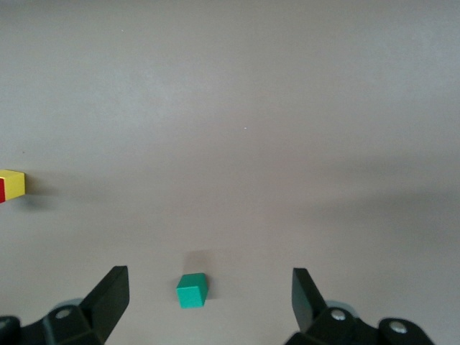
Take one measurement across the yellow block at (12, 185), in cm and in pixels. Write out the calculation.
True size ≈ 5.7 cm
Opposite edges: (12, 171), (12, 198)
Size in pixels = 198 − 171 = 27 px
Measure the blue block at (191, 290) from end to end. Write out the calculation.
True size ≈ 6.6 cm
Opposite edges: (191, 274), (191, 307)
Size in pixels = 307 − 274 = 33 px
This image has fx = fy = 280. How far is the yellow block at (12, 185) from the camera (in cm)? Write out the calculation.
Depth = focal length × true size / size in pixels = 280 × 5.7 / 27 = 59.1 cm
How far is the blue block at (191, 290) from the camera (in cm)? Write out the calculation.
Depth = focal length × true size / size in pixels = 280 × 6.6 / 33 = 56.0 cm
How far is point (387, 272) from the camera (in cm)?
55.9
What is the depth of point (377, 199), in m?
0.531
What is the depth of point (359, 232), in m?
0.548
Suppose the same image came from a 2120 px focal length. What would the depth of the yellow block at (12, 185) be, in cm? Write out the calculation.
Depth = focal length × true size / size in pixels = 2120 × 5.7 / 27 = 447.6 cm
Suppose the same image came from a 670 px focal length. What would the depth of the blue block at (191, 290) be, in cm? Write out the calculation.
Depth = focal length × true size / size in pixels = 670 × 6.6 / 33 = 134.0 cm
